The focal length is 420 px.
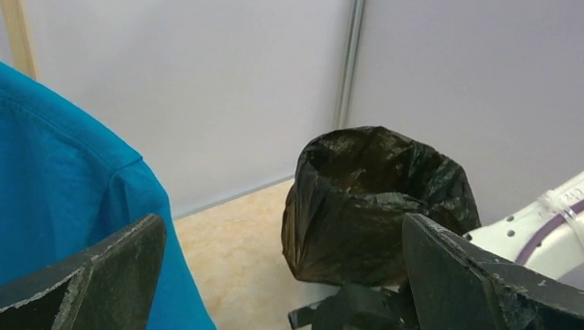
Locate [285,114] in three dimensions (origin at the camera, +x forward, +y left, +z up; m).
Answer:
(1.031, 0.018, 0.126)

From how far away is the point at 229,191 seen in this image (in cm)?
99.8

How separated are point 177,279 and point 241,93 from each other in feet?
2.19

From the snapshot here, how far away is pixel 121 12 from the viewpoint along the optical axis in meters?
0.69

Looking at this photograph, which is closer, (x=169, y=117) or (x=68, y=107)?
(x=68, y=107)

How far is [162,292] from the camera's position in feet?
0.93

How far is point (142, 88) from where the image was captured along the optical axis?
762 mm

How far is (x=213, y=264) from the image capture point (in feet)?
2.54

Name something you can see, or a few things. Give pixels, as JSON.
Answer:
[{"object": "bag", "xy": [378, 200]}]

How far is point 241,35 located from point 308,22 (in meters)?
0.19

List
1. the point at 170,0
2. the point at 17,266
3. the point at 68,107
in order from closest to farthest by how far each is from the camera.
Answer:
the point at 68,107 < the point at 17,266 < the point at 170,0

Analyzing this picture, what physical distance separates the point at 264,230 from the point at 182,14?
45.5 cm

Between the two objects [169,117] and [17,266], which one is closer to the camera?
[17,266]

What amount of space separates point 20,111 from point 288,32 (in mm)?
764

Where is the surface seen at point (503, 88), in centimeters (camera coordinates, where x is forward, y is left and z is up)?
(84.5, -42.6, 15.5)

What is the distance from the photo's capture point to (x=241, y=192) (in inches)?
39.78

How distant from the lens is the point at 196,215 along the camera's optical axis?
910mm

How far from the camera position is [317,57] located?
1.03 metres
